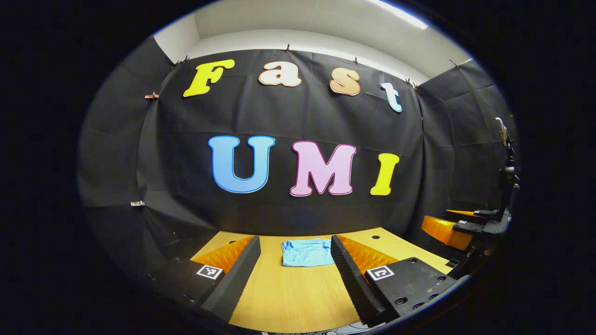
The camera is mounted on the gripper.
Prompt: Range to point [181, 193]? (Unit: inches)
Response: about 24.5 in

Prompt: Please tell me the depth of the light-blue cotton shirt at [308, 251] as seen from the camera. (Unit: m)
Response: about 0.649 m

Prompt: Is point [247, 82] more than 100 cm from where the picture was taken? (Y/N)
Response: N

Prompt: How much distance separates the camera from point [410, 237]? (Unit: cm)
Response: about 81.1 cm

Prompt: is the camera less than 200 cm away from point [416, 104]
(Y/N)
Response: Y

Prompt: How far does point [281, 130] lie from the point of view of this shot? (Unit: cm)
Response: about 72.6 cm

